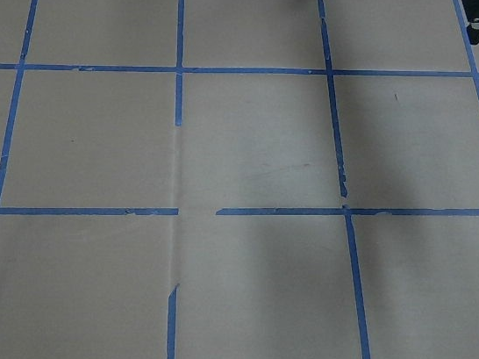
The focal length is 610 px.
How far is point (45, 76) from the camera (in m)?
0.952
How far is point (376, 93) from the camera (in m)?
0.963
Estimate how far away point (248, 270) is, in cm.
81.7
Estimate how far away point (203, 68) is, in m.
0.973
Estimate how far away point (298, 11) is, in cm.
104.3
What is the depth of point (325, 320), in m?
0.791
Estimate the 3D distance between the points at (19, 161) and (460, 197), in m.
0.637
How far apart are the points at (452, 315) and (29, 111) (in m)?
0.661
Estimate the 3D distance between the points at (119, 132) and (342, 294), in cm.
39.1
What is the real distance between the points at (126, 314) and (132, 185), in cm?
18.0
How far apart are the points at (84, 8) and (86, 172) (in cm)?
30.9
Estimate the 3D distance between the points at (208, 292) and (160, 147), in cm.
22.3
